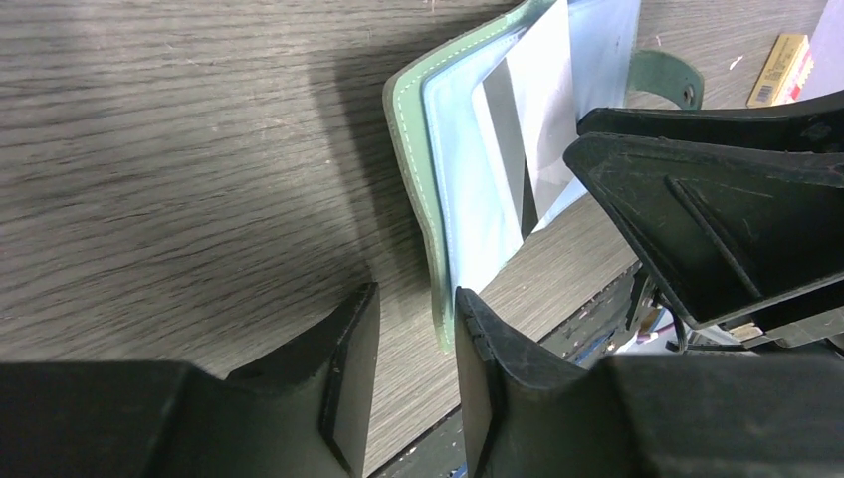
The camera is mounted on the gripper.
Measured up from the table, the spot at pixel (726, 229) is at 8cm.
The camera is 10cm above the table.
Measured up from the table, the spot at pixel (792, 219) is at 9cm.
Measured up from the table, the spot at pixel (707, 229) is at 7cm.
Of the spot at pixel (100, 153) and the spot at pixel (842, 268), the spot at pixel (842, 268) is higher.
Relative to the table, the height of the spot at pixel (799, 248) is 10cm.
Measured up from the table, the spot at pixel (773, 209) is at 9cm.
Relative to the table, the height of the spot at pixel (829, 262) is 11cm.
